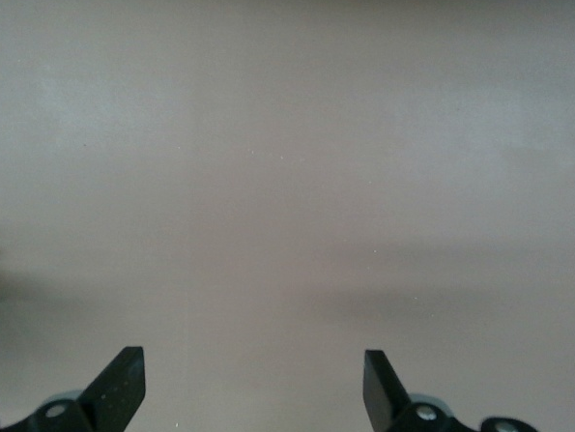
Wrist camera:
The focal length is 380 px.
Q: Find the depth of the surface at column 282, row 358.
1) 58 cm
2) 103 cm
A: 1
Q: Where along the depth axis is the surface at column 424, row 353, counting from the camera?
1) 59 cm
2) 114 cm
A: 1
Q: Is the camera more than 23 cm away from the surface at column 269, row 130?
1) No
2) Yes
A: 2
